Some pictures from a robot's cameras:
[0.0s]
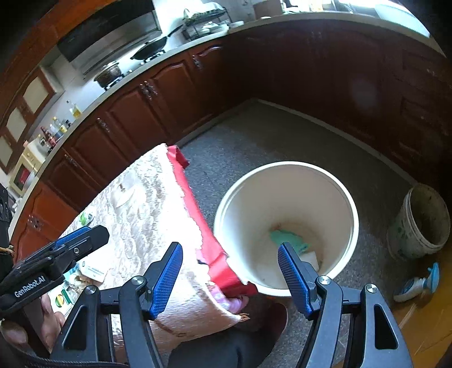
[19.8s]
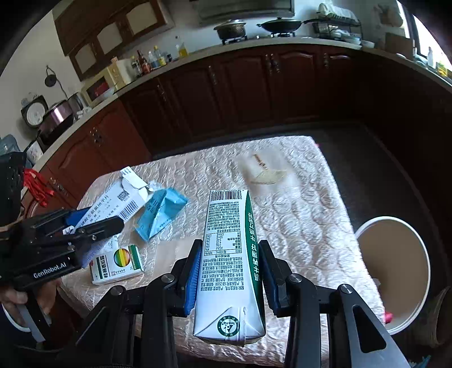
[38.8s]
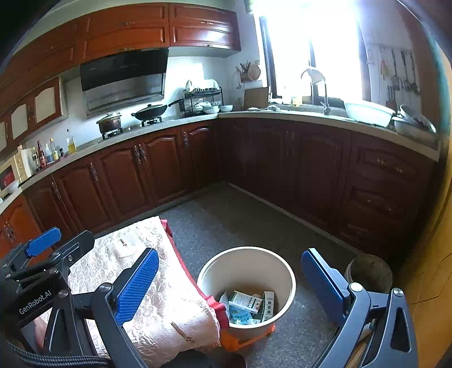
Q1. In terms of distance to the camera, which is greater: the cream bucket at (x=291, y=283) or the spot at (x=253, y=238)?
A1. The spot at (x=253, y=238)

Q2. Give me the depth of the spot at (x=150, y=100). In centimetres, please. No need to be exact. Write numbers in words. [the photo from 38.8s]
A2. One hundred fifty-eight centimetres

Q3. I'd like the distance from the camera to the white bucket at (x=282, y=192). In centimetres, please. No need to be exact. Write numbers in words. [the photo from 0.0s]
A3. Forty-one centimetres

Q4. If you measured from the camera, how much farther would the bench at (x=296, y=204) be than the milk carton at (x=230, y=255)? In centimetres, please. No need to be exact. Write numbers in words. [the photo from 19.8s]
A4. Eighteen centimetres

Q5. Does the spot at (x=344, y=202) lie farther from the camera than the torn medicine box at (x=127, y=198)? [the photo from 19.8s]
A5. Yes

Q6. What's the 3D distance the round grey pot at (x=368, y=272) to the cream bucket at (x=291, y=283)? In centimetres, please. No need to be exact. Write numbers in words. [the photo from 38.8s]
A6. Sixty-four centimetres

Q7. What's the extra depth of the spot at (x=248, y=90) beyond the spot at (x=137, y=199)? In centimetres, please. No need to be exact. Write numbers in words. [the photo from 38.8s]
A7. Forty centimetres

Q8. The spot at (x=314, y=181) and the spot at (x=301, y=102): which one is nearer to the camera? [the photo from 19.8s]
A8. The spot at (x=314, y=181)

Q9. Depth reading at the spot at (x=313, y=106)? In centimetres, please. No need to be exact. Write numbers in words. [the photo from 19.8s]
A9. One hundred fourteen centimetres

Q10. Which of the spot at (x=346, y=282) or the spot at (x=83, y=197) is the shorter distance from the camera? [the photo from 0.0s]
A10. The spot at (x=346, y=282)

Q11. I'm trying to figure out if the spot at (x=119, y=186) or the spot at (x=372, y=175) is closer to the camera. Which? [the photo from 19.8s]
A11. The spot at (x=119, y=186)

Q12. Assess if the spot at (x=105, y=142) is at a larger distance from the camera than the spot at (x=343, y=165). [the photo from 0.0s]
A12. Yes

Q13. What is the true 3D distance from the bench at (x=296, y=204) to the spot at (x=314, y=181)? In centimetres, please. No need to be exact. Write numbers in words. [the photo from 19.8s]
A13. Seven centimetres

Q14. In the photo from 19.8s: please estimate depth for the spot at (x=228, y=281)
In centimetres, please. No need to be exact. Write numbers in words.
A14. Nine centimetres

